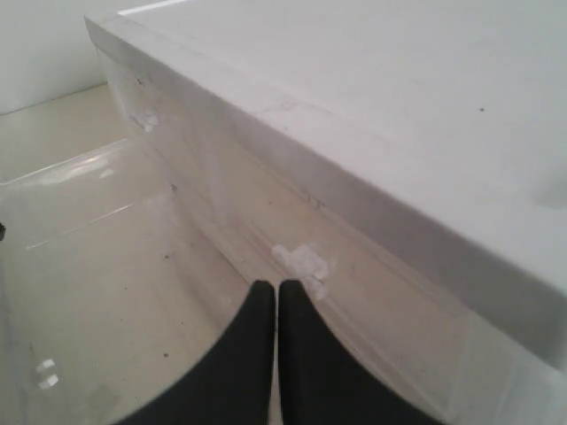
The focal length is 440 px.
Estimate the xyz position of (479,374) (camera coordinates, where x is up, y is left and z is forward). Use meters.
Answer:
(-0.042, -0.045, 0.102)

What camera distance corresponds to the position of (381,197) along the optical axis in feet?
0.329

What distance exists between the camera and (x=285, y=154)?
13.0 centimetres

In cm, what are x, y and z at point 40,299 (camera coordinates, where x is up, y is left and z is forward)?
(-9.3, 21.5, 39.2)

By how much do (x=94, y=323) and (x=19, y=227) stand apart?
0.626 ft

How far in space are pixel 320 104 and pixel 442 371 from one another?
0.093 meters

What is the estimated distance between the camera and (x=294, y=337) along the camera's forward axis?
0.086m

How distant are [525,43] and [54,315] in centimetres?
39.0

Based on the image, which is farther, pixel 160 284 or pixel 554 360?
pixel 160 284

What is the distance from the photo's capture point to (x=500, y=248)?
0.080 meters

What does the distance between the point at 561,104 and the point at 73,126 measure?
0.694m

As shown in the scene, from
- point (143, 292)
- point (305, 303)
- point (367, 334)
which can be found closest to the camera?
point (305, 303)

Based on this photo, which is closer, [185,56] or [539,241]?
[539,241]

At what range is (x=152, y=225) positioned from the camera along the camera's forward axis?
0.464 meters

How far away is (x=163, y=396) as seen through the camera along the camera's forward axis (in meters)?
0.066

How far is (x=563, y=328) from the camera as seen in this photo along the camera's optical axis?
0.236 ft

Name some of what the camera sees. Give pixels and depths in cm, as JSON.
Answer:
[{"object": "small white handle", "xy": [300, 261], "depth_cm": 14.7}]

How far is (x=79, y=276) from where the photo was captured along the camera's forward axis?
0.412 meters
